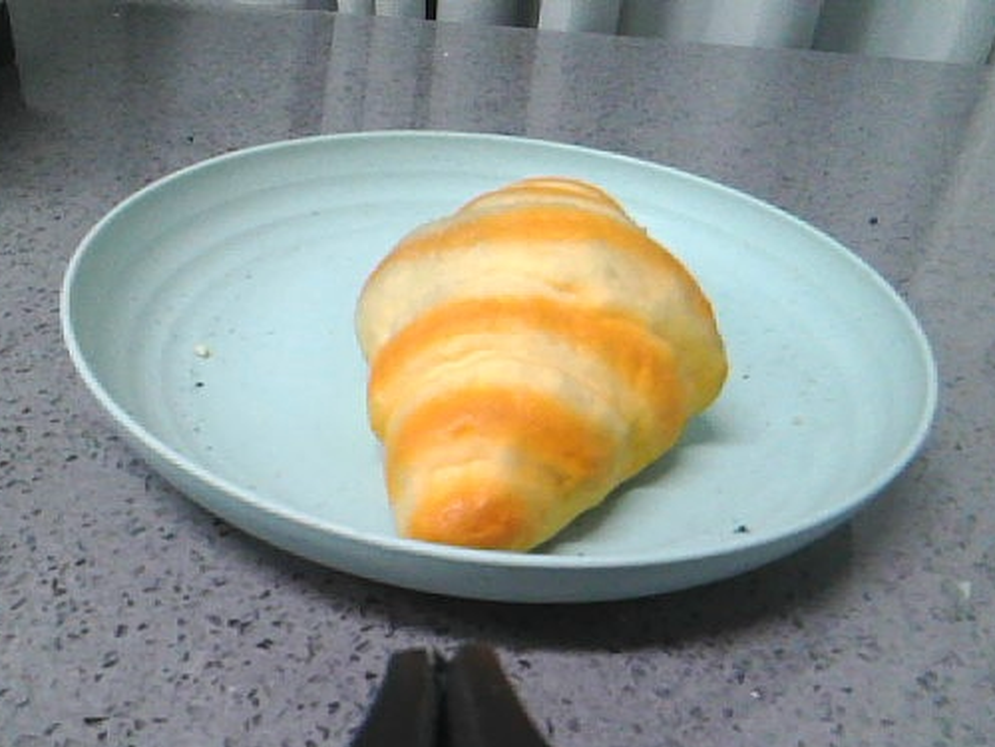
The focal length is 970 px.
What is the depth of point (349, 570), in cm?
17.5
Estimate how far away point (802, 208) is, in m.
0.365
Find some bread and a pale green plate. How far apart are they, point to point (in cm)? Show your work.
Bread: at (542, 343), depth ≈ 19.3 cm
Pale green plate: at (211, 289), depth ≈ 26.9 cm
Offset across the image ≈ 8.8 cm
Depth offset = 26.9 - 19.3 = 7.6 cm
Total distance = √(offset across the image² + depth offset²) = √(8.8² + 7.6²) = 11.6 cm
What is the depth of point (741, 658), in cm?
18.4
